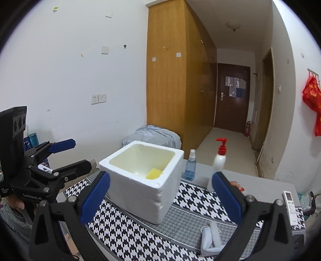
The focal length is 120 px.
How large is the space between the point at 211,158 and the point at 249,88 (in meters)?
2.533

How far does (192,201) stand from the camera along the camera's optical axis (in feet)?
1.151

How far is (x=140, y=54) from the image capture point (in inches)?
55.53

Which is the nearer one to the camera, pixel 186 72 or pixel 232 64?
pixel 186 72

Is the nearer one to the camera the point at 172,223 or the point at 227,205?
the point at 227,205

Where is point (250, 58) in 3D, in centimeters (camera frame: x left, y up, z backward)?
(-263.9, 216.4, -242.4)

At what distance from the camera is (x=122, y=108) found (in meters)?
1.388

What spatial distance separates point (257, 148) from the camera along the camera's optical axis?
2.115 metres

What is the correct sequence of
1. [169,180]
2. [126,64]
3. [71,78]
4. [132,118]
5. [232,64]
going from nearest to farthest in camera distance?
[169,180], [71,78], [126,64], [132,118], [232,64]

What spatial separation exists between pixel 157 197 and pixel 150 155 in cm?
18.3

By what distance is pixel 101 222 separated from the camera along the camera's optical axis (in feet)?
0.825

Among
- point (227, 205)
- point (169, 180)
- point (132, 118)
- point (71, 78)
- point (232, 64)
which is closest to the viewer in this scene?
point (227, 205)

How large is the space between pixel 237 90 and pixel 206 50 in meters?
1.743

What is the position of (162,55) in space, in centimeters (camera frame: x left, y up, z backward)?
(-1.8, 97.7, -139.6)

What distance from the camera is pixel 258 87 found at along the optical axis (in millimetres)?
2259

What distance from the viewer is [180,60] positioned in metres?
1.291

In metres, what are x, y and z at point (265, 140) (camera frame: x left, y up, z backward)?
(-1.719, -0.133, -1.458)

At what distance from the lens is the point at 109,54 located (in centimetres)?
105.3

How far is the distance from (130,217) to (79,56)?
1.251 m

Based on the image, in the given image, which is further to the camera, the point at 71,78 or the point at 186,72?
the point at 186,72

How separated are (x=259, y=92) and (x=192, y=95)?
2.080 meters

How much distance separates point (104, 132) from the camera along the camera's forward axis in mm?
1235

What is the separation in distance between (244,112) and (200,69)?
2320mm
